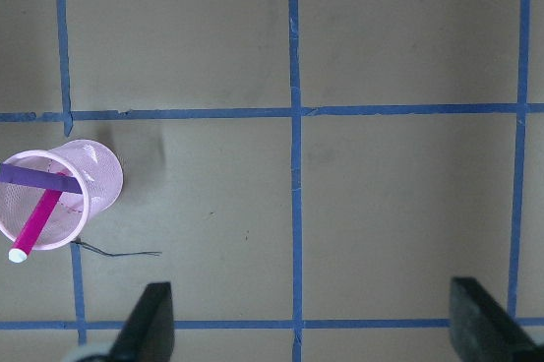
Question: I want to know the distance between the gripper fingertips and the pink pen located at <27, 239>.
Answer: Around 32.3 cm to the pink pen located at <27, 239>.

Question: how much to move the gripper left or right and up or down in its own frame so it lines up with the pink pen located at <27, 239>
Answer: The sideways and vertical offset from the gripper's axis to the pink pen located at <27, 239> is 22.4 cm left and 6.4 cm down.

